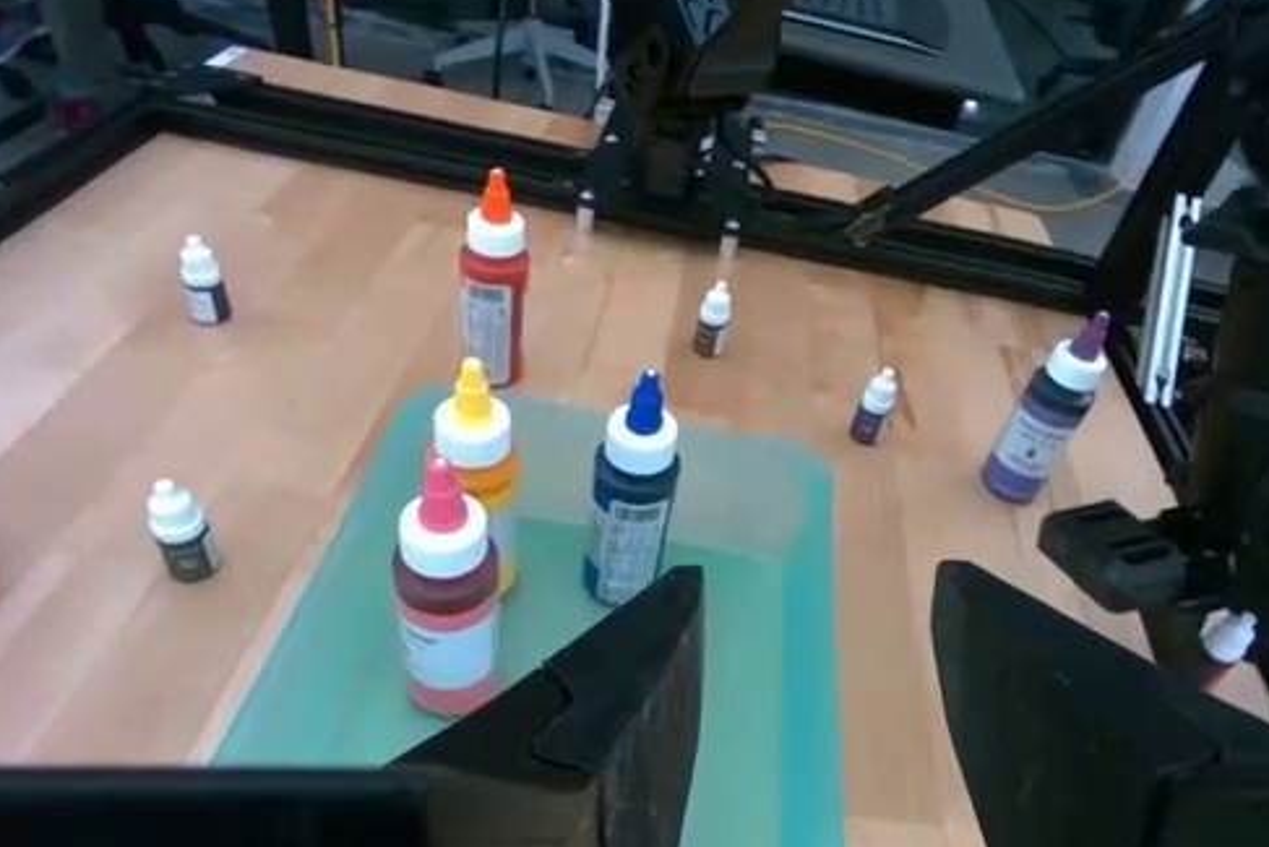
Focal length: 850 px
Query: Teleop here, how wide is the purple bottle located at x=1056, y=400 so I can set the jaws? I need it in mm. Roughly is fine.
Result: 33mm
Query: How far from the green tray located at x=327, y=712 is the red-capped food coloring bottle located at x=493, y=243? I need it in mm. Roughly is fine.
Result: 228mm
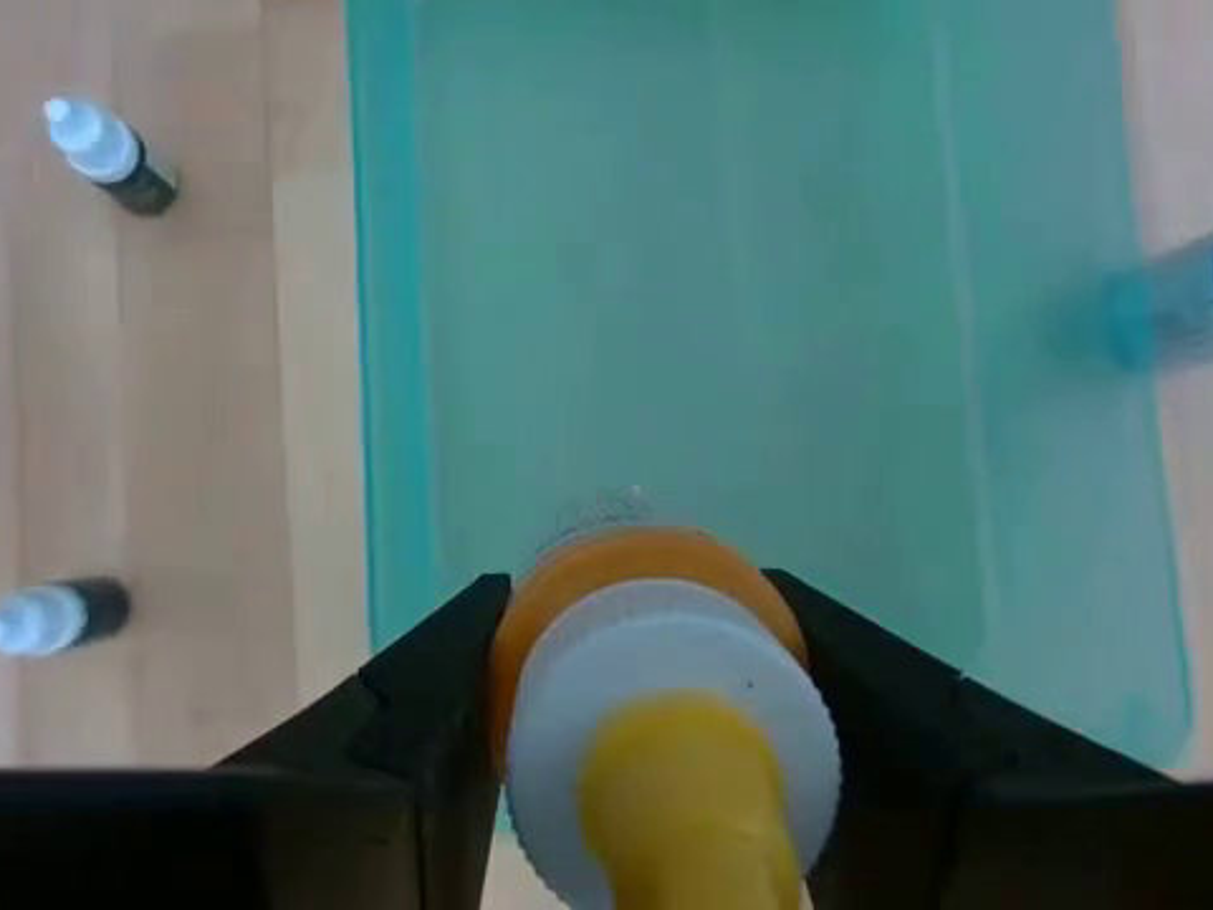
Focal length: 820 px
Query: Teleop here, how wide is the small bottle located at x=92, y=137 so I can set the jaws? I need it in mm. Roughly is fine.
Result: 18mm
